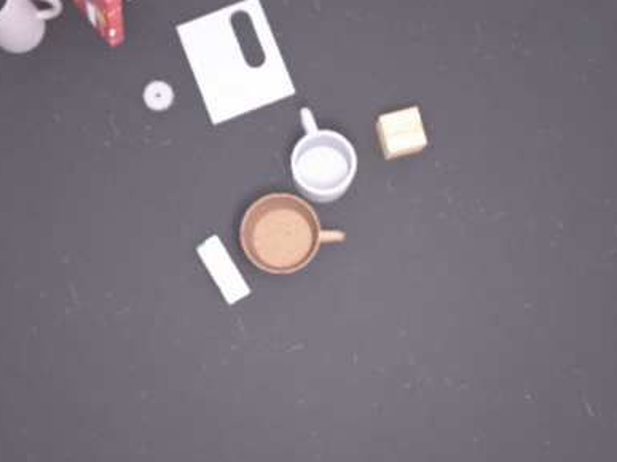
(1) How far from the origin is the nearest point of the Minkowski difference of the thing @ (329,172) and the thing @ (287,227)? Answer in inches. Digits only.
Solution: 0.5
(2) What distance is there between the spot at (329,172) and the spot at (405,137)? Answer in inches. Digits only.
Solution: 4.0
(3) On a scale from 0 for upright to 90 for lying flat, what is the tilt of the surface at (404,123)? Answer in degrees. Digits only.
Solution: 90
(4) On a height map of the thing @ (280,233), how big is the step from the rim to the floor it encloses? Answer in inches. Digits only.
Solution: 3.1
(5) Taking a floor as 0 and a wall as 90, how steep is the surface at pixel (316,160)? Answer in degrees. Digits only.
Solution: 1
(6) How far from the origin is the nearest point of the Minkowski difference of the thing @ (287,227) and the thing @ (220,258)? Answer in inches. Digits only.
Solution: 1.0
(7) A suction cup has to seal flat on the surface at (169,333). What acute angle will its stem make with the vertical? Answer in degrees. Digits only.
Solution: 0
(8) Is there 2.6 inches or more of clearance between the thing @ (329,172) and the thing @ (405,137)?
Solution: no
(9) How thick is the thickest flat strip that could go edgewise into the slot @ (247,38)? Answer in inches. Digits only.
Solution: 1.1
